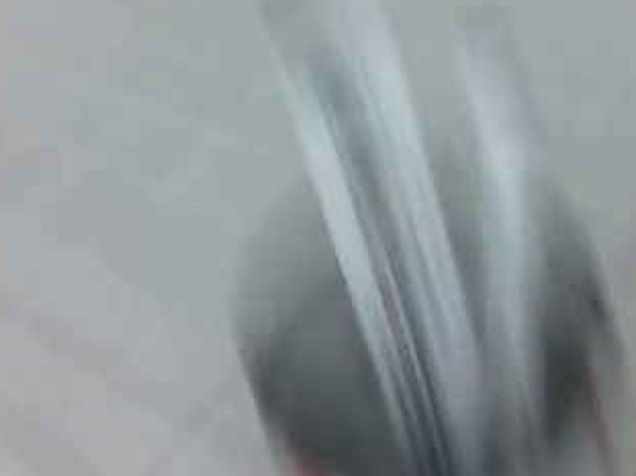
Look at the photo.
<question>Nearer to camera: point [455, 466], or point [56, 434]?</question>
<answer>Point [455, 466]</answer>
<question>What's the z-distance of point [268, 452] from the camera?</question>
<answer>42.2 centimetres</answer>
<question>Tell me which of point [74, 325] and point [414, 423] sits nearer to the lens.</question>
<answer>Point [414, 423]</answer>
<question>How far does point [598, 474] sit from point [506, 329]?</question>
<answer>4.9 centimetres</answer>
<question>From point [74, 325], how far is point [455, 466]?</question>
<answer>23.6 centimetres</answer>
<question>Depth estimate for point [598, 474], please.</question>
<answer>31.8 centimetres</answer>
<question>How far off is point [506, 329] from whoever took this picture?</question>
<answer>29.9 centimetres</answer>
